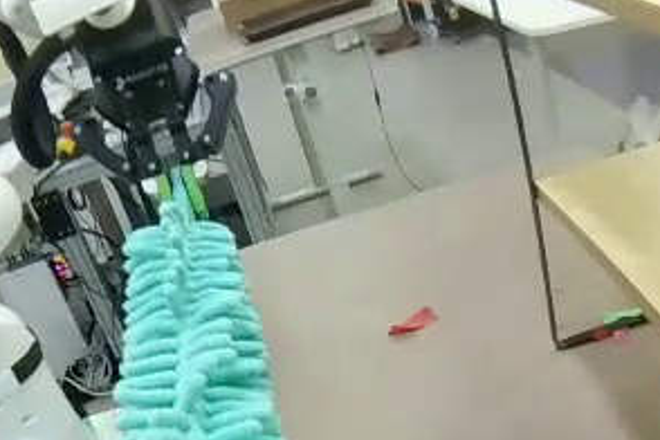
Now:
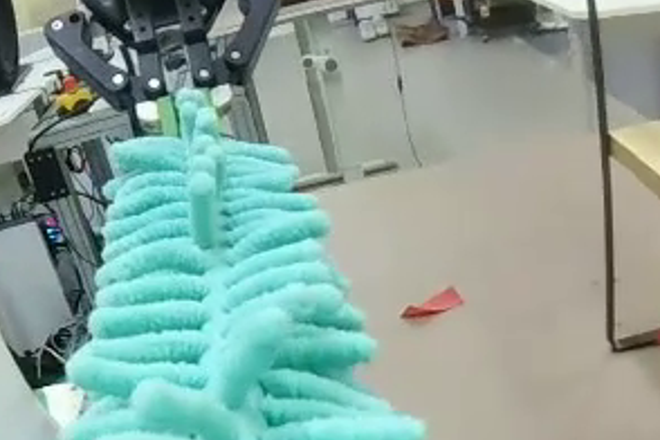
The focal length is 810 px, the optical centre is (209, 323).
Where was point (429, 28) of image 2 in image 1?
[401, 33]
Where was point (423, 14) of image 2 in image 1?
[394, 22]
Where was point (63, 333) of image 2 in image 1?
[81, 363]
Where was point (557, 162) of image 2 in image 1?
[514, 186]
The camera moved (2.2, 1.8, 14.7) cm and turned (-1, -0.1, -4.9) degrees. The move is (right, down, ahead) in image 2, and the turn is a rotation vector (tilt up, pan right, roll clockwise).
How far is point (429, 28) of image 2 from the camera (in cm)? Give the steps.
In image 1: (401, 33)
Lens distortion: too large to triangulate
Depth by eye ≈ 523.7 cm
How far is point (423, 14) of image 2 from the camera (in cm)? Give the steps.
In image 1: (394, 22)
Lens distortion: too large to triangulate
Depth by eye ≈ 561.5 cm
